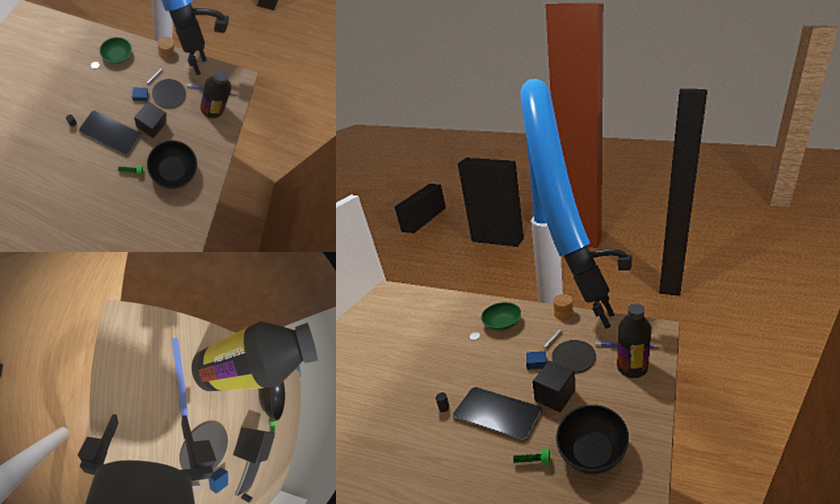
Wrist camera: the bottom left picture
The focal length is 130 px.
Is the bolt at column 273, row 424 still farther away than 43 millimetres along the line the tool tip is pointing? yes
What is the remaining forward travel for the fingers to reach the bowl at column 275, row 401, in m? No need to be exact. about 0.09 metres
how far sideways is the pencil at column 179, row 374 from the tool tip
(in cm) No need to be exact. 3 centimetres to the right
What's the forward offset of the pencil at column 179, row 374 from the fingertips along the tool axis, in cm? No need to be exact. about 5 centimetres
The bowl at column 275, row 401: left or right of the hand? right
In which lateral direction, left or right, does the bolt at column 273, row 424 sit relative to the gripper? right
